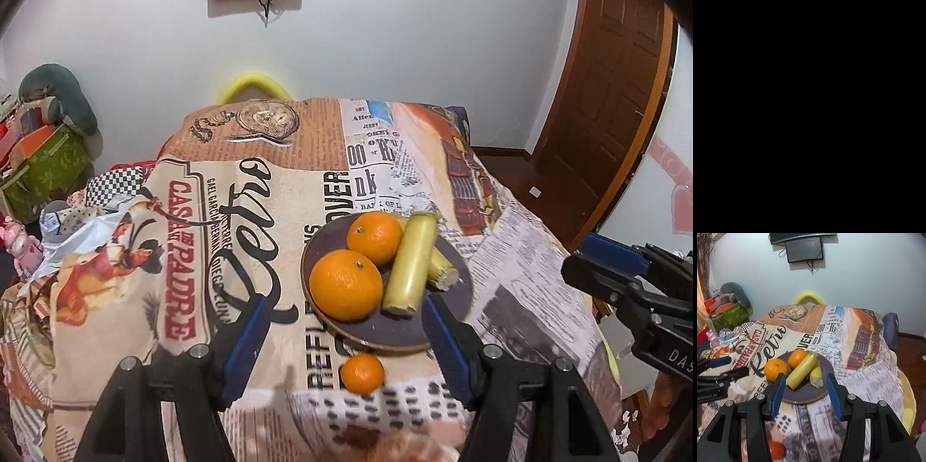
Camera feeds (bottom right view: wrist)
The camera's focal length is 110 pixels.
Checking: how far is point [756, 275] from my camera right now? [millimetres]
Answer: ~1087 millimeters
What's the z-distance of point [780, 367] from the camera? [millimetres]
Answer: ~269 millimeters
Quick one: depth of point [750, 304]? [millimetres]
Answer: ~1336 millimeters
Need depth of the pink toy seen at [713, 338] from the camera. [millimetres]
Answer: ~674 millimeters
